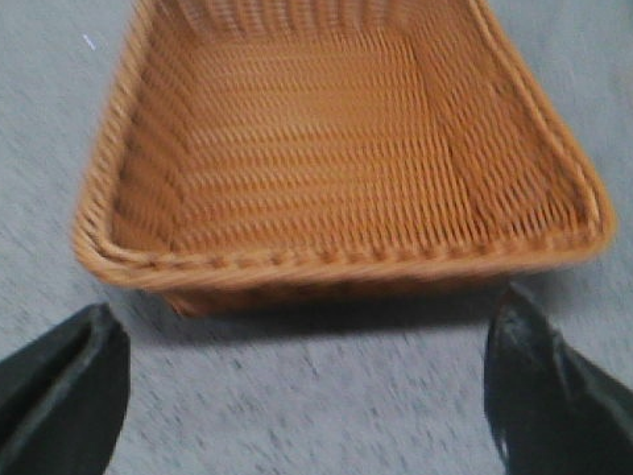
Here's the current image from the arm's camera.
From this vantage point, how far off is pixel (600, 19)? Measure in cm. Digits only. -> 57.0
Say how far pixel (338, 104) is from pixel (393, 437). Measure in cm. Digits only. -> 24.1
Is pixel (356, 91) in excess of 80 centimeters from the lens? Return a boolean. -> false
In this picture, how far from the camera is pixel (393, 437)? Measure in cm. Digits only. -> 28.6
depth of pixel (112, 363)
Measure in cm. Digits only. -> 10.1
What's the distance from my viewpoint to pixel (338, 104)? Measure in cm. Digits only. -> 44.6
Depth of pixel (293, 441) from the viewer? Measure in cm. Digits only. -> 28.3
